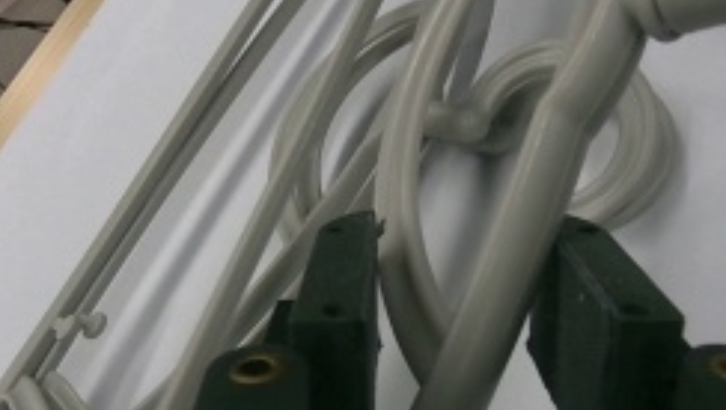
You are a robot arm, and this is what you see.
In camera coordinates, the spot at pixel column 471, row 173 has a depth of 9.3 inches.
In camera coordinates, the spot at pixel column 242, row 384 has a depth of 2.7 inches.
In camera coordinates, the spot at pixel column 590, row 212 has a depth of 7.4 inches.
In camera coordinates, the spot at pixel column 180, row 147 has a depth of 10.9 inches.
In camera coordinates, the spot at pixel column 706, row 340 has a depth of 6.6 inches.
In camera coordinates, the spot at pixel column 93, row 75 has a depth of 16.4 inches.
